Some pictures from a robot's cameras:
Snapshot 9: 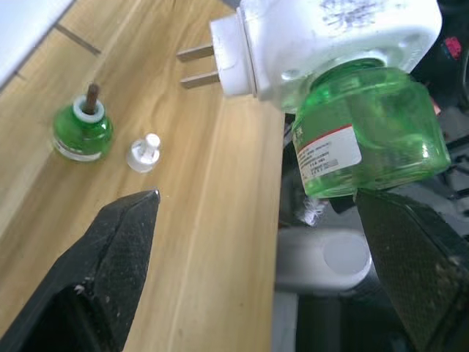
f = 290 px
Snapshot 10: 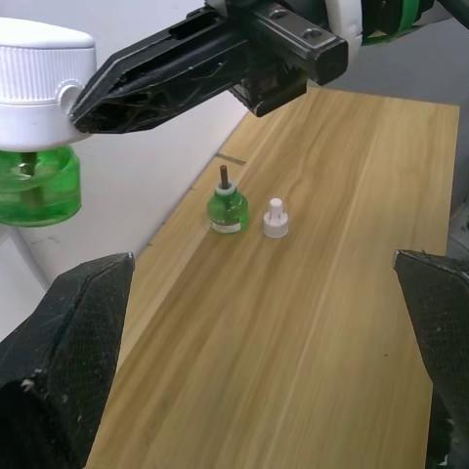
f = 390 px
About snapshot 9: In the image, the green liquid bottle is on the right.
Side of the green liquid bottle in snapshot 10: left.
